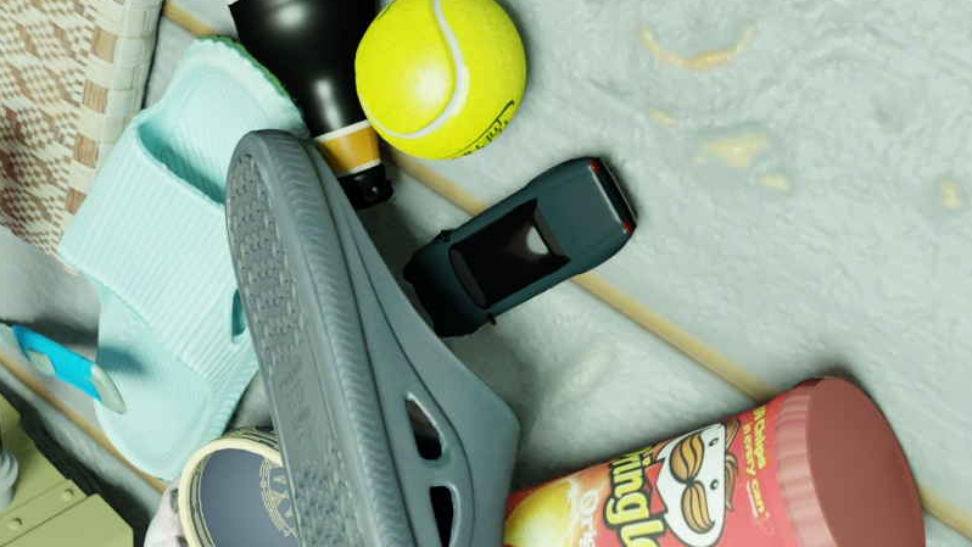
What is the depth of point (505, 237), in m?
0.45
